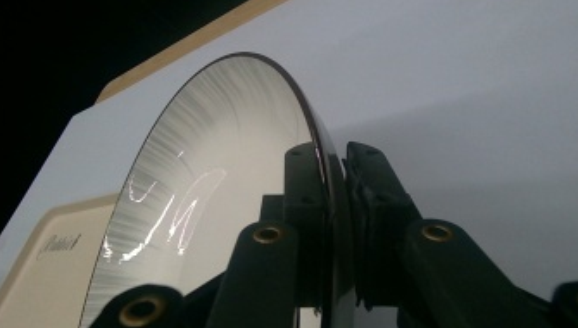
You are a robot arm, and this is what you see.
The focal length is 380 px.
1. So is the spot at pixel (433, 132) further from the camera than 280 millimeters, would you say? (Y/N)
N
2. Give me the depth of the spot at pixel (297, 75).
32.6 centimeters
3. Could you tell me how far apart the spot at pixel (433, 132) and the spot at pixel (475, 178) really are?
3.9 centimeters
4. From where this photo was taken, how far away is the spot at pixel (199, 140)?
19.0 centimeters
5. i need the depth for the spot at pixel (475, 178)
18.3 centimeters
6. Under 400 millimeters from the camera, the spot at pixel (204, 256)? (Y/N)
Y
